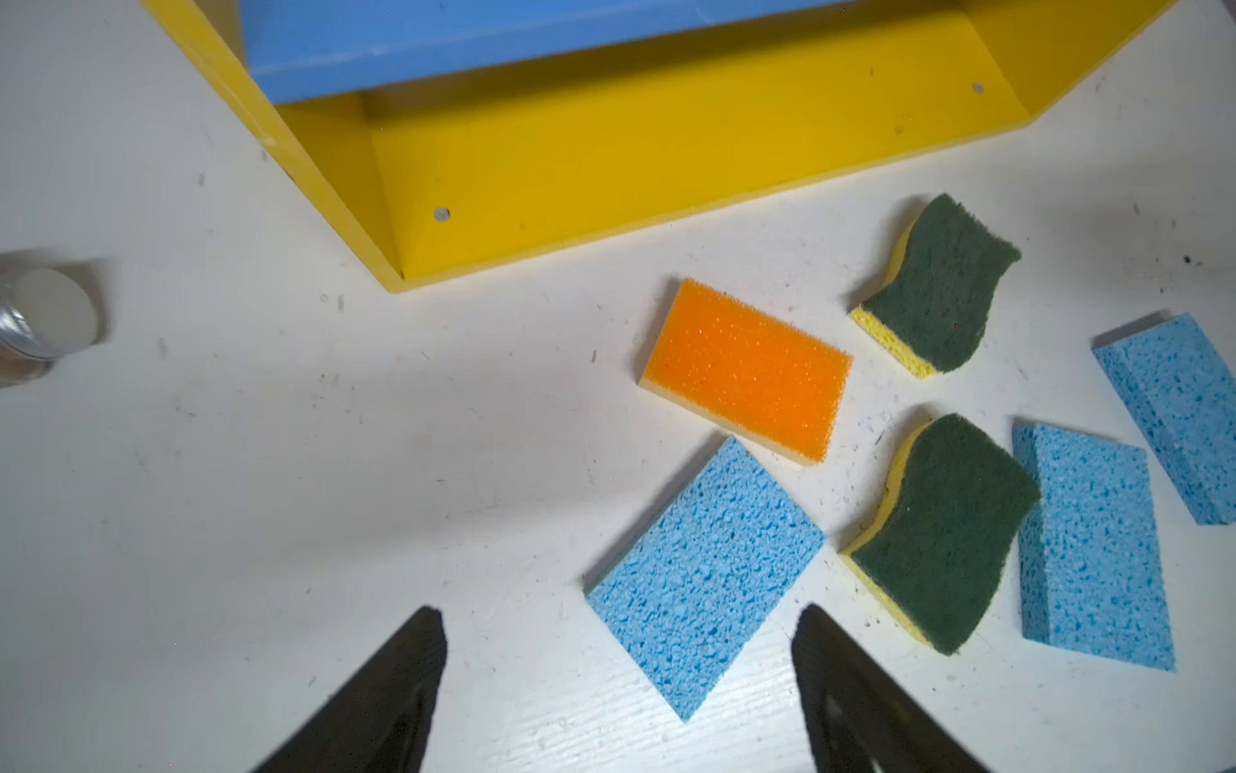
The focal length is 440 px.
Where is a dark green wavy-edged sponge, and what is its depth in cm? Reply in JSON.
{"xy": [924, 315], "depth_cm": 27.9}
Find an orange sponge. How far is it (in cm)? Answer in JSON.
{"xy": [736, 366], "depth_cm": 26.1}
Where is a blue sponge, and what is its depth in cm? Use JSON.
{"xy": [714, 565], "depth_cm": 23.6}
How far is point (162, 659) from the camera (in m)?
0.21
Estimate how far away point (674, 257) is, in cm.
29.8
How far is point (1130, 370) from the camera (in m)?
0.29
